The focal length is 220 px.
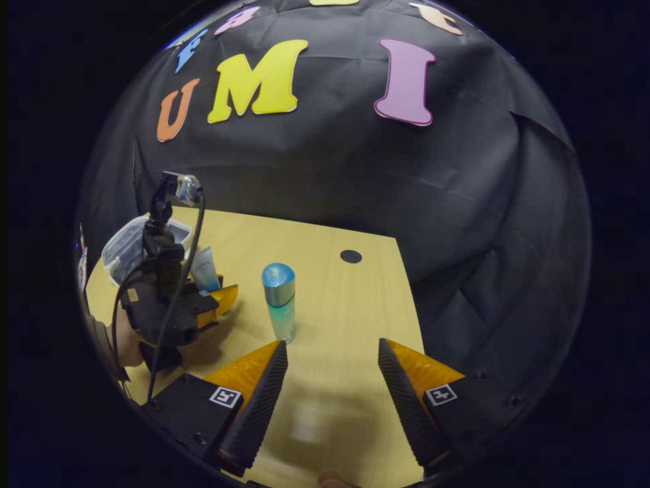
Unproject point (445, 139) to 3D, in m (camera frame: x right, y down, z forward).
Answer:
(0.366, -0.380, 0.550)

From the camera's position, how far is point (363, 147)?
594 millimetres

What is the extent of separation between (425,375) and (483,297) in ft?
3.04

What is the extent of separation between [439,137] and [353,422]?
800 millimetres

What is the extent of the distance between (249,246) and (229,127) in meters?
0.46

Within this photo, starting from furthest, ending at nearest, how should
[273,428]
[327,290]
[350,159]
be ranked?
[350,159]
[327,290]
[273,428]

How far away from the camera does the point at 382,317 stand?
400mm

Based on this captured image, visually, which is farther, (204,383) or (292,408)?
(292,408)

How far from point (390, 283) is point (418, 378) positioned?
42.6 centimetres

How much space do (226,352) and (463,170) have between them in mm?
828

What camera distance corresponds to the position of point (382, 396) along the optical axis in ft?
0.81

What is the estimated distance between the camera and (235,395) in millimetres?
64

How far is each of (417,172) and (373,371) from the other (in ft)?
2.02

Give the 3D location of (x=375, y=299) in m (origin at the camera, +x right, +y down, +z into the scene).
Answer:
(0.106, 0.129, 0.444)

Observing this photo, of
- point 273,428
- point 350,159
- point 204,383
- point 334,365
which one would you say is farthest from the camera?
point 350,159

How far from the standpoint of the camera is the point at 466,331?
2.641ft

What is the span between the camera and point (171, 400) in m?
0.05

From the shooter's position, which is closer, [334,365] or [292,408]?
[292,408]

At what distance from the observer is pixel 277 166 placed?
0.64 meters

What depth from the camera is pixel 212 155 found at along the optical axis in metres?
0.65

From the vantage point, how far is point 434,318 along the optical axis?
3.249ft

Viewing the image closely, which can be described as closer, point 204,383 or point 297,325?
point 204,383

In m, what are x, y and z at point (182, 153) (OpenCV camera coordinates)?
(-0.529, -0.401, 0.646)
